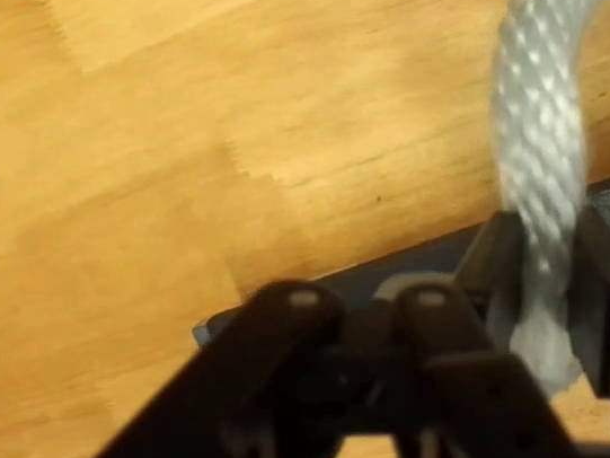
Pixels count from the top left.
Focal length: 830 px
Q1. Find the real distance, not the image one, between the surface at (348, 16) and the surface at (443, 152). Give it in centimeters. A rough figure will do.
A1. 7 cm

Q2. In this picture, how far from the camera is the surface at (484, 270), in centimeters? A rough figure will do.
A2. 14 cm

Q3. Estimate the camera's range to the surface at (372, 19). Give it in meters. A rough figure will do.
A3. 0.36 m

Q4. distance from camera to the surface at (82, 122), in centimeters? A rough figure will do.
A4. 43 cm

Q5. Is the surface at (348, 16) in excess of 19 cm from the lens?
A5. yes

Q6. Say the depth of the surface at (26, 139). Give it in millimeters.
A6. 443 mm

